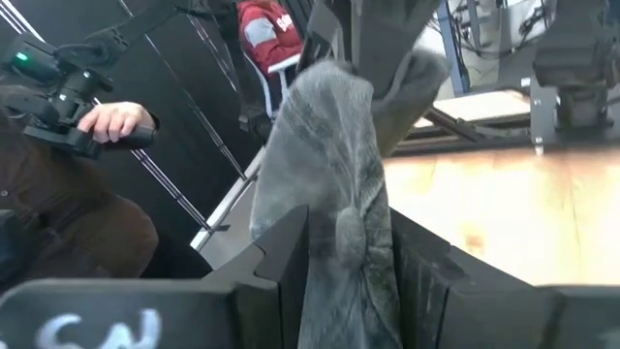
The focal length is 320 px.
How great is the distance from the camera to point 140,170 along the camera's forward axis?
1981 mm

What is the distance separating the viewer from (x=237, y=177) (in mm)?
2635

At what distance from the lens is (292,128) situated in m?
0.112

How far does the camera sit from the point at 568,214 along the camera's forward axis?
39.7 centimetres

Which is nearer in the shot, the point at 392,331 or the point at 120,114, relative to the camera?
the point at 392,331

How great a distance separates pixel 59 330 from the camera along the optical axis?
0.035 meters

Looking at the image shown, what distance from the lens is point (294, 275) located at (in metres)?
0.077

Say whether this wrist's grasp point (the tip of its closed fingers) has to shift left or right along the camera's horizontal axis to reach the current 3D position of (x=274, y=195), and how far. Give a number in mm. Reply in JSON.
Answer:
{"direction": "left", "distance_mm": 23}

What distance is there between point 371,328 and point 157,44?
8.094ft

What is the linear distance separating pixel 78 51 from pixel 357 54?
61.4 centimetres

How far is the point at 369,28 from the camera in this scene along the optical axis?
0.138 metres

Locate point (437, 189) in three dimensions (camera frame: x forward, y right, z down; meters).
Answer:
(0.534, 0.219, 0.028)

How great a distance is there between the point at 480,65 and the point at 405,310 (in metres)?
2.398

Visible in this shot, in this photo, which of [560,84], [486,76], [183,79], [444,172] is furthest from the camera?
[183,79]

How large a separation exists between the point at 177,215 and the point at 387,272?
2295mm

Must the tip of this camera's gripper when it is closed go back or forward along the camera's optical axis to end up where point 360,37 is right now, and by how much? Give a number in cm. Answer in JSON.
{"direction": "forward", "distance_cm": 2.8}

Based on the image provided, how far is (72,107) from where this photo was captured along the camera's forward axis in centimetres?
54.9

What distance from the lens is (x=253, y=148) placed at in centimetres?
282.4

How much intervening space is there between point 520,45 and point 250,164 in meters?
2.194

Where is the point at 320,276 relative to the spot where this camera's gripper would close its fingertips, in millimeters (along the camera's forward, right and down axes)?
(-9, -7, 14)

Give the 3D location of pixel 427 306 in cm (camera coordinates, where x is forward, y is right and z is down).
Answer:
(6.7, 2.5, 2.8)

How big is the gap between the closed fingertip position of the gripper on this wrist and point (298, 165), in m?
0.026

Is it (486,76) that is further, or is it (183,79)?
(183,79)

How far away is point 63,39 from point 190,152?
954mm

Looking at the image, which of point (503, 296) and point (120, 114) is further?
point (120, 114)

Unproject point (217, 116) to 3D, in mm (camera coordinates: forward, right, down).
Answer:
(2512, -728, -449)

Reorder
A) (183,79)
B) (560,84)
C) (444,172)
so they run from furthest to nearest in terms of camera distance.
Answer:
(183,79) → (444,172) → (560,84)
